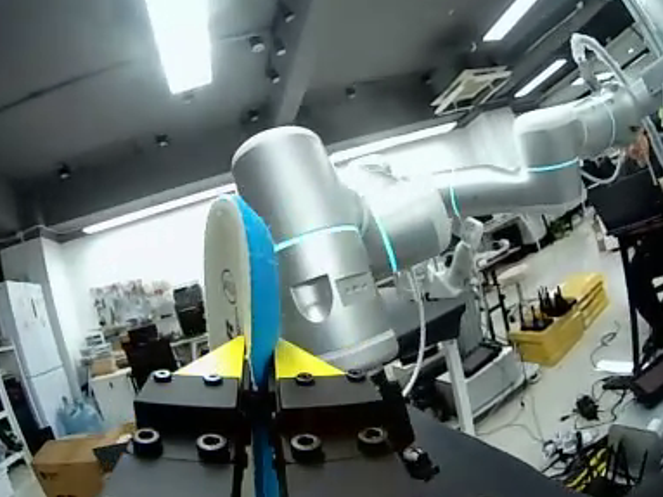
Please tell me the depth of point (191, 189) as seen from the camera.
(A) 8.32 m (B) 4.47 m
B
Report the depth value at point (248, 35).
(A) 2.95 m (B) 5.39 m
A
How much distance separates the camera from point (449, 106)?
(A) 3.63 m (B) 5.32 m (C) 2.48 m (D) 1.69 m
B
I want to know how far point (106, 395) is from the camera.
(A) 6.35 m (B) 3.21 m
B
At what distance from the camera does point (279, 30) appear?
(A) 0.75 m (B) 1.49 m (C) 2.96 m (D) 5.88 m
C
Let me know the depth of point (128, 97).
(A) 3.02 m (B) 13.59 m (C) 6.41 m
A
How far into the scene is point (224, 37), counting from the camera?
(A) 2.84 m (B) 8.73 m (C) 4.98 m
A
